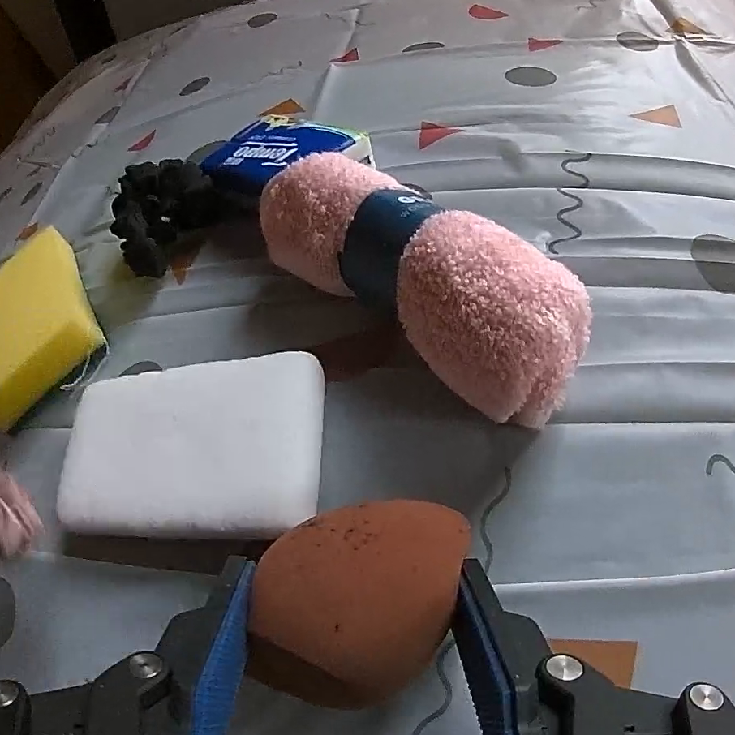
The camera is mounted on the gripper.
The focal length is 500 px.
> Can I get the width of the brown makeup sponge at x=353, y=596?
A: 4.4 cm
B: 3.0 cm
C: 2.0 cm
A
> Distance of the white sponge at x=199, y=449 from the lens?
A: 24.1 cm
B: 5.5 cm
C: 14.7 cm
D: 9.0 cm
C
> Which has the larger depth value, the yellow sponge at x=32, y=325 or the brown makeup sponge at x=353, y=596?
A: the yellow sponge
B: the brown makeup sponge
A
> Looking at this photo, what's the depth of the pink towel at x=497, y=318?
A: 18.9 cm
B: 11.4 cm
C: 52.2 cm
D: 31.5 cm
B
